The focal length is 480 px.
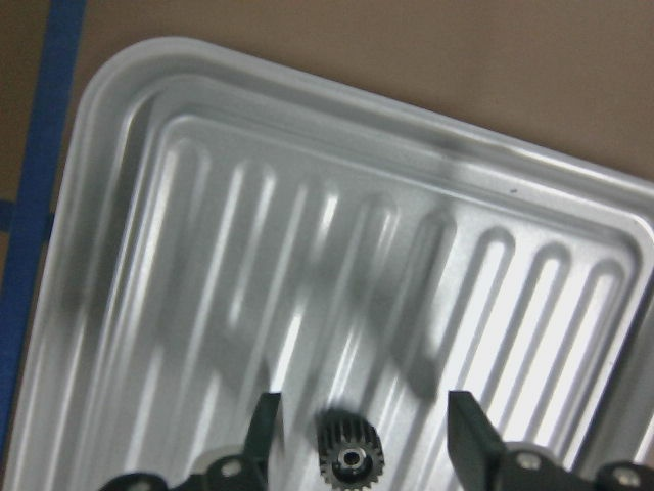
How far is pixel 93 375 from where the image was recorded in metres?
0.15

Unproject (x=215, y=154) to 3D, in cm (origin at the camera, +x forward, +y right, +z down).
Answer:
(14.4, -3.5, -2.7)

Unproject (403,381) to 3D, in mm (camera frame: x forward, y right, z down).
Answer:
(161, 25, 46)

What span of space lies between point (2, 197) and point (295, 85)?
0.10 m

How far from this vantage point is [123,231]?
0.15m

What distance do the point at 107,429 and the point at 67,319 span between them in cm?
4.0

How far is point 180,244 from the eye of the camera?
148 millimetres

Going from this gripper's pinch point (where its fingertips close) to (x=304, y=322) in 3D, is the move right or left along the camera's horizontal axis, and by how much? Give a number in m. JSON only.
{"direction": "left", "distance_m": 0.020}

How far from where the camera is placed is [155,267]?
0.489 ft

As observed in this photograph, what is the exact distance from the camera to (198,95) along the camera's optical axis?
140mm

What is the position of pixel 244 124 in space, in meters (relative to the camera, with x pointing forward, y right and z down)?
(0.143, -0.025, -0.037)

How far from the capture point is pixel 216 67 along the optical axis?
0.440 feet

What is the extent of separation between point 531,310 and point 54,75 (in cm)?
16.6

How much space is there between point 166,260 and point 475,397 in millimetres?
113

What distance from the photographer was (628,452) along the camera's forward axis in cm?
16.3

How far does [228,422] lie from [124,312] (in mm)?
50

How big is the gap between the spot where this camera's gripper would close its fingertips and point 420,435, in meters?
0.02

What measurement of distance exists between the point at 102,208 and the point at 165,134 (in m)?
0.03

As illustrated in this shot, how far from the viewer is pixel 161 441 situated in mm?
160

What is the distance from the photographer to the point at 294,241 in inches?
5.92

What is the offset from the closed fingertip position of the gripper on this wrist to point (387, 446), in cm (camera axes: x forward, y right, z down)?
(0.5, 0.9, 1.2)
